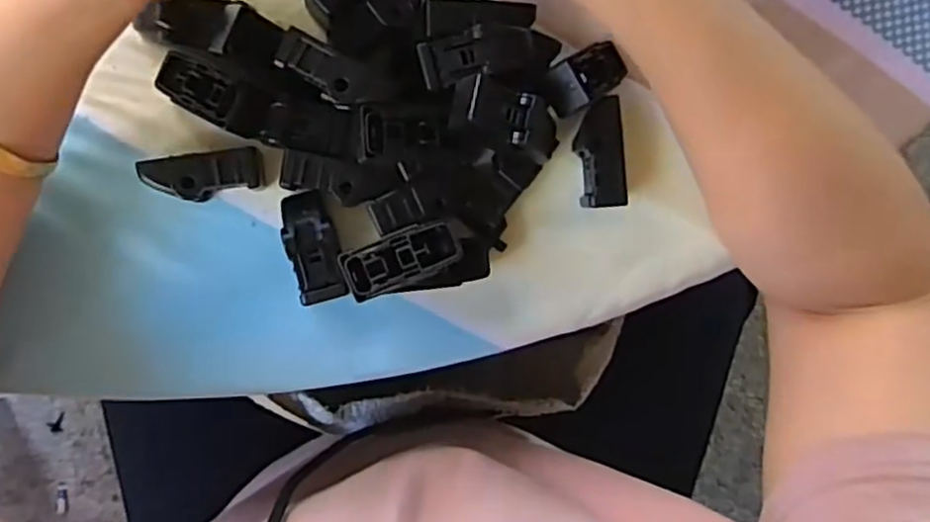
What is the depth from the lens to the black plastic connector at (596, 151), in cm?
32.5
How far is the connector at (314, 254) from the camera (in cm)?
31.6
